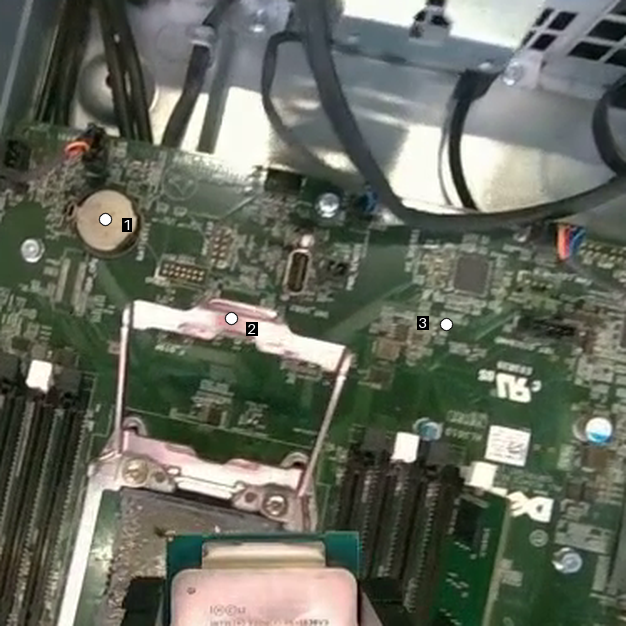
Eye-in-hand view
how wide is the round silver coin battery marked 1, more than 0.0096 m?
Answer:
Yes
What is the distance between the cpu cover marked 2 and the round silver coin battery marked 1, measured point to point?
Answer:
0.052 m
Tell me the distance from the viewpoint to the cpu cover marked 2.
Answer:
0.220 m
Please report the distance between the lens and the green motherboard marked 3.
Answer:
0.220 m
